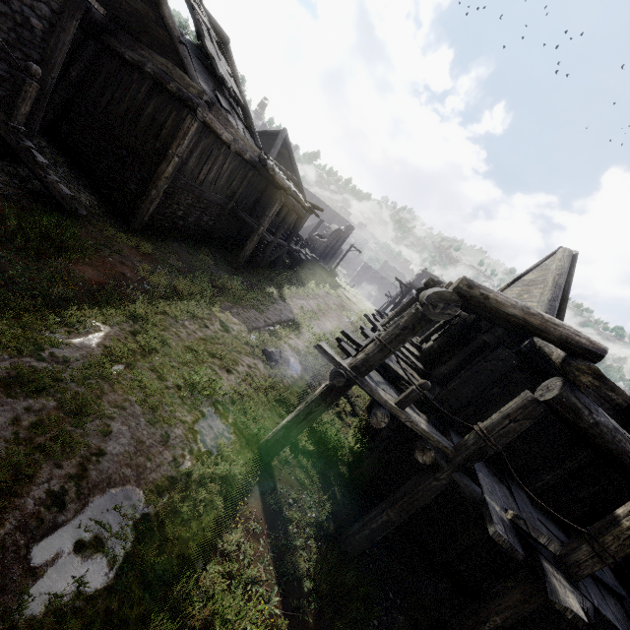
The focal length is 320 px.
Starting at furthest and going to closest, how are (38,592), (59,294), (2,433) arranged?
1. (59,294)
2. (2,433)
3. (38,592)

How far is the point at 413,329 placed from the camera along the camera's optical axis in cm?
580

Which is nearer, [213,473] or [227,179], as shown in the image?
[213,473]

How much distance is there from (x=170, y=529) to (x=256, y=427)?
2874 mm

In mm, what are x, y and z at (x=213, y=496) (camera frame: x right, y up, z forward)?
(-1635, -2914, 5055)

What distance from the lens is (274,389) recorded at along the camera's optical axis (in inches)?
352

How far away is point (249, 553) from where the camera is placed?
194 inches

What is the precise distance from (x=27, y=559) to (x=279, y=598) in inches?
131

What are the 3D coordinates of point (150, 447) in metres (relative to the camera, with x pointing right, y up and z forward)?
(-2.59, -2.08, 4.95)

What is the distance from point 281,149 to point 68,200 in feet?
61.1

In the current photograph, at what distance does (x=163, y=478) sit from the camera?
4.69m

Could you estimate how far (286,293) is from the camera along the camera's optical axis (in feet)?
60.2

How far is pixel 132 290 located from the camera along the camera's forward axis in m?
8.49

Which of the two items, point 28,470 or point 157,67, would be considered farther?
point 157,67

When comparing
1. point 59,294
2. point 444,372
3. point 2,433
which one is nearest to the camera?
point 2,433

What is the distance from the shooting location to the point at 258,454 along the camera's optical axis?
21.5 feet

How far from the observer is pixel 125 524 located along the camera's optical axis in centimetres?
388

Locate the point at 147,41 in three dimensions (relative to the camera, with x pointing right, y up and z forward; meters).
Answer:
(-5.99, 9.76, 11.25)

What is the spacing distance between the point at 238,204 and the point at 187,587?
53.2 ft

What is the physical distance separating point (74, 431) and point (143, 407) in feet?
3.79

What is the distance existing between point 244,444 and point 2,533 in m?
3.78

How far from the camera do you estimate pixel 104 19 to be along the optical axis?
1117 centimetres

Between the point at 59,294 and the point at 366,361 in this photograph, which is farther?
the point at 59,294
